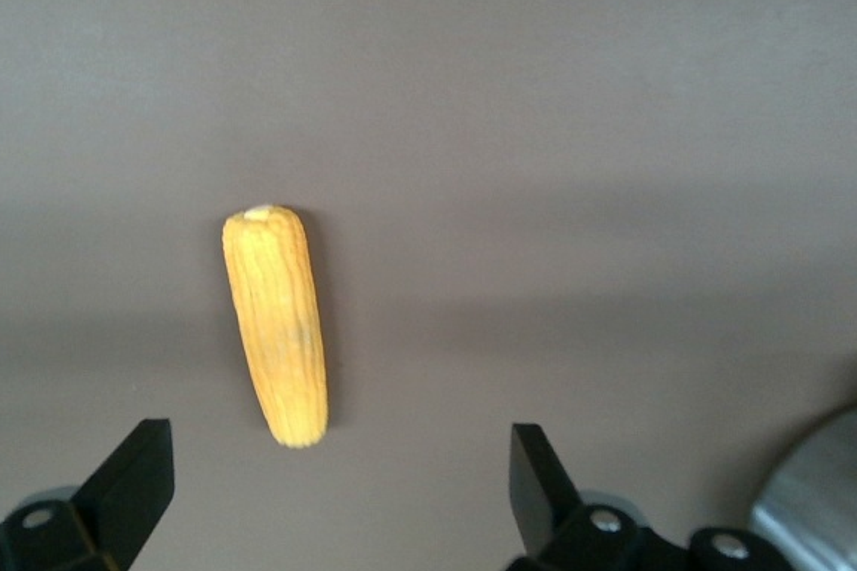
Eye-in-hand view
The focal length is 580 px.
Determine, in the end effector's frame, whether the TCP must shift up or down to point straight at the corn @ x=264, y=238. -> Up.
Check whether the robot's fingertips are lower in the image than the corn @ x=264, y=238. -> Yes.
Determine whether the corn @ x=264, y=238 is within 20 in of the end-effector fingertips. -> Yes.
